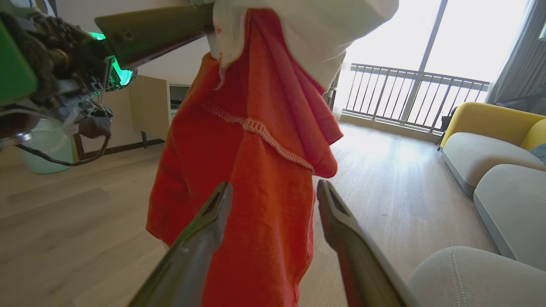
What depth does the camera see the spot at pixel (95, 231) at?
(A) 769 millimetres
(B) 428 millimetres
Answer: (A)
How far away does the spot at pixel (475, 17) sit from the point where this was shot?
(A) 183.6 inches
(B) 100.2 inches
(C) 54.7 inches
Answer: (B)
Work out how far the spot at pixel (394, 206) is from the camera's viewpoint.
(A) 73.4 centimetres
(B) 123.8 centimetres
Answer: (B)
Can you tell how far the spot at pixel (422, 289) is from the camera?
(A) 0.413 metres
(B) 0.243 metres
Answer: (A)
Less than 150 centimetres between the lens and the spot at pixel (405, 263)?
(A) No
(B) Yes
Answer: (B)
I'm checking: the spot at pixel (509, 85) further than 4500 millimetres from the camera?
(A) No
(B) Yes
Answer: (A)
